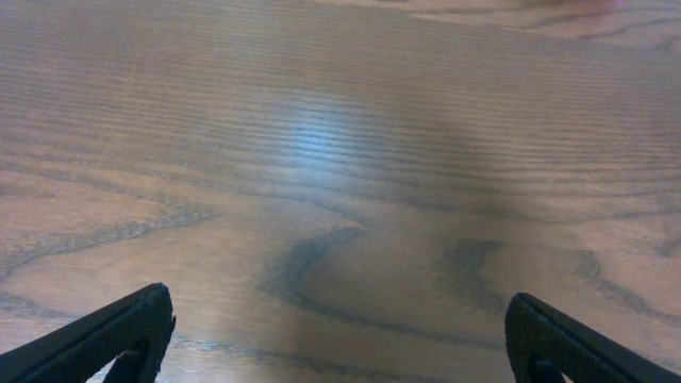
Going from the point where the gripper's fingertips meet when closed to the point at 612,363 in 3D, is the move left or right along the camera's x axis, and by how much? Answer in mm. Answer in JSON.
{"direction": "right", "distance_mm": 48}

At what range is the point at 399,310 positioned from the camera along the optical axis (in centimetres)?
17.6

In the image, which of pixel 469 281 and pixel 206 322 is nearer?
pixel 206 322

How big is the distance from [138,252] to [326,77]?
0.514ft

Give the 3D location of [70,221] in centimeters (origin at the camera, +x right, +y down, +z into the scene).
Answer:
(-13.9, 1.7, 17.9)

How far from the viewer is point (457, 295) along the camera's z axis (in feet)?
0.598

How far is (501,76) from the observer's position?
25.3 centimetres

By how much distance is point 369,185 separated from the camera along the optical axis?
8.06 inches

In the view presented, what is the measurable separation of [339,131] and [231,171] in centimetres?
7.1

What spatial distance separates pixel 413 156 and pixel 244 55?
5.31 inches

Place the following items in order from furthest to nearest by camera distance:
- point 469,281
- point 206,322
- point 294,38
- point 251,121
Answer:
point 294,38 → point 251,121 → point 469,281 → point 206,322

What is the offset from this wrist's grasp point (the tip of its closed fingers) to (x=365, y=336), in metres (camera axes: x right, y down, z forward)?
(0.014, 0.037, 0.075)

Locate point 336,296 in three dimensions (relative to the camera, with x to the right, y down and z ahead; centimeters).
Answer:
(0.0, 5.4, 17.6)

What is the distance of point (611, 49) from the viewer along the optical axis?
27.8 centimetres

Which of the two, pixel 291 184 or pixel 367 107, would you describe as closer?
pixel 291 184

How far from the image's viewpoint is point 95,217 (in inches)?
7.13

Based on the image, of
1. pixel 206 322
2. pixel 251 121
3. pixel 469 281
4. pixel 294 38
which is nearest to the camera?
pixel 206 322

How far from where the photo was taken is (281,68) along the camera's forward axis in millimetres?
236

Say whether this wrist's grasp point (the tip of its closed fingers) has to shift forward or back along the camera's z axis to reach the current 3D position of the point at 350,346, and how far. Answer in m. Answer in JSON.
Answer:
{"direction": "forward", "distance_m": 0.072}

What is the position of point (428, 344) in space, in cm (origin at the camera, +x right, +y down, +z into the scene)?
(4.5, 7.7, 17.1)

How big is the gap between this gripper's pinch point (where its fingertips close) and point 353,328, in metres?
0.083

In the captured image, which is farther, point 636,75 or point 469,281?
point 636,75

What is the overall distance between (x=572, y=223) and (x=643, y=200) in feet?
0.186

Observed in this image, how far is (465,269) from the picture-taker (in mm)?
189

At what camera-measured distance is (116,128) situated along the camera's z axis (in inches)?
8.04

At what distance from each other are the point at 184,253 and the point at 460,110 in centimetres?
19.4

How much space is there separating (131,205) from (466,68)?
0.238 metres
